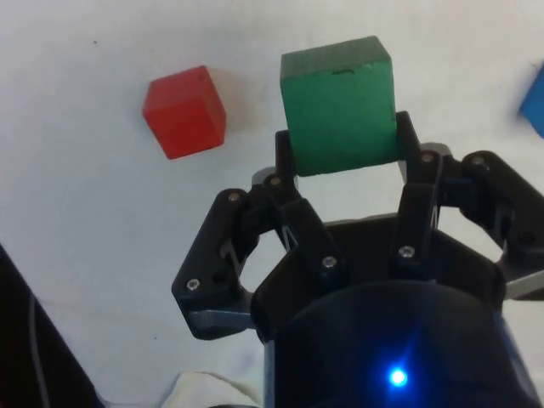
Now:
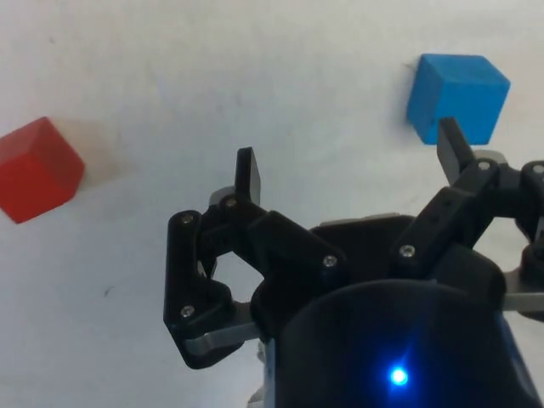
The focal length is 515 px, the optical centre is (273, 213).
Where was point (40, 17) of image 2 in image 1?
out of view
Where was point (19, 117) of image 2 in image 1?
[182, 63]
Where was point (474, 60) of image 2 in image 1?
out of view
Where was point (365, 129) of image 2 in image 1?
[479, 117]
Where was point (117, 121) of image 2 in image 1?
[265, 78]
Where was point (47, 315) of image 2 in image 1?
[145, 245]
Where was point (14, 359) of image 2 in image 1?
[103, 281]
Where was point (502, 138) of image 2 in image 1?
out of view
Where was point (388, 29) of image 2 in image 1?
[526, 31]
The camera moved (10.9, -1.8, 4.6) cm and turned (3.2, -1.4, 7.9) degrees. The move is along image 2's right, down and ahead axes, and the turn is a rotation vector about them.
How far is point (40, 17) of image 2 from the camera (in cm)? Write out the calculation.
In image 1: out of view, so can't triangulate
Estimated depth ≈ 34.3 cm
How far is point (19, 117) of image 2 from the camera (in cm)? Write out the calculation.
In image 1: (182, 63)
Lens distortion: small
Without the rotation = (182, 63) rotated by (-3.2, 1.4, -7.9) degrees = (179, 107)
Disparity in x = 179 - 19 = 160 px
Pixels from centre = 179 - 273 = -94 px
Depth = (focal length × move right - pixels from centre × move ahead) / disparity = (515 × 10.9 - (-94) × 4.6) / 160 = (5613.5 - (-432.4)) / 160 = 6045.9 / 160 = 37.8 cm
